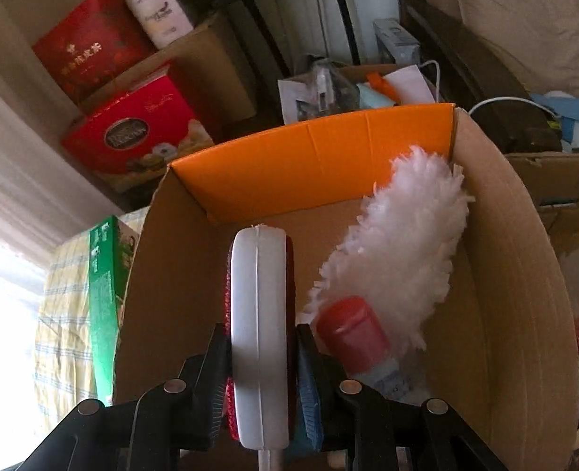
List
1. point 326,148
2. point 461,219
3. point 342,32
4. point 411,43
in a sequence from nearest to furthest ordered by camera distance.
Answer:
1. point 461,219
2. point 326,148
3. point 411,43
4. point 342,32

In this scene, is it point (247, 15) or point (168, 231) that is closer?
point (168, 231)

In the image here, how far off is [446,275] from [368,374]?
0.239 feet

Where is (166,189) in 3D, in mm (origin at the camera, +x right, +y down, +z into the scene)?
(-97, -38, 216)

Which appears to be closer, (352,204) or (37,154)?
(352,204)

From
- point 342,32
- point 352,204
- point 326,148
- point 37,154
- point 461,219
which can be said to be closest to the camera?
point 461,219

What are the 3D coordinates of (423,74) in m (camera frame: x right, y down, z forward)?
(0.331, -0.389, 0.569)

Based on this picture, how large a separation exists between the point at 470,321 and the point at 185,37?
2.130 feet

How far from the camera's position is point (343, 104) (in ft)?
1.72

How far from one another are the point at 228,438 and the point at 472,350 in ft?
0.65

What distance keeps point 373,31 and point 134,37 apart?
0.72 meters

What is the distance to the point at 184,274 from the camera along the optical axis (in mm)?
223

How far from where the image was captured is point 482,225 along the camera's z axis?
181 millimetres

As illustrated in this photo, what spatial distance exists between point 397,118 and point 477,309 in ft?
0.50

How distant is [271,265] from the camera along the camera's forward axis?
9.9 cm

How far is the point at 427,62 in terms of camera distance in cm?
54.3

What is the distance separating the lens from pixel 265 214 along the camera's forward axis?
0.27 meters

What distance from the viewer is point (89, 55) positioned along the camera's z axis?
1.341ft

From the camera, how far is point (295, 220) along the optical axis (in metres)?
0.27

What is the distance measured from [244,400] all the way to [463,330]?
17.1cm

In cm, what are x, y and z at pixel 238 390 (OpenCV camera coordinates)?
(-1.7, 5.4, 9.0)

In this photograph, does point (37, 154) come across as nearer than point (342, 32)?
Yes

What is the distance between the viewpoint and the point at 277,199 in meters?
0.26
